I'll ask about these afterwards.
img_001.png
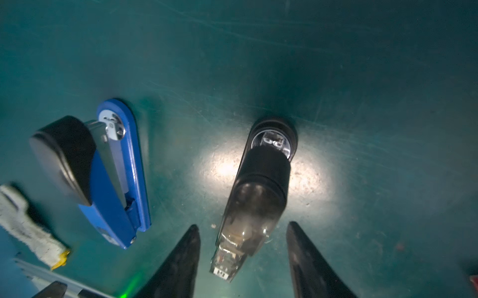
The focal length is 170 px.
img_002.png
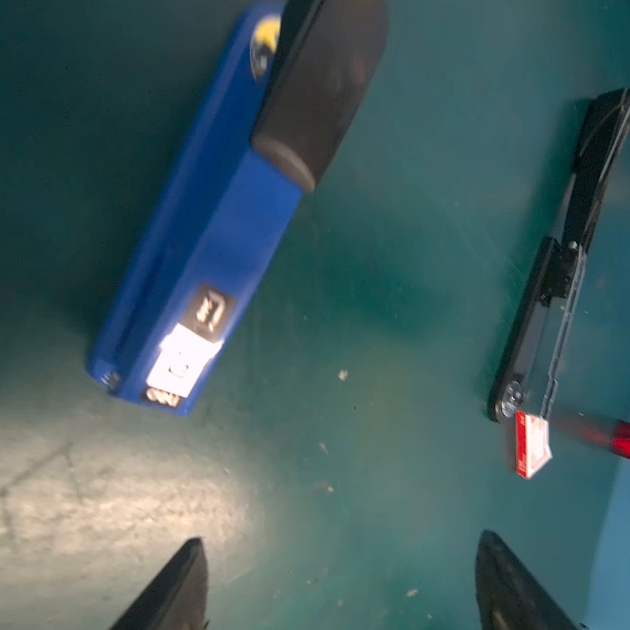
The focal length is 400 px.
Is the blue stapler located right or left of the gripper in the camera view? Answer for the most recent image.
left
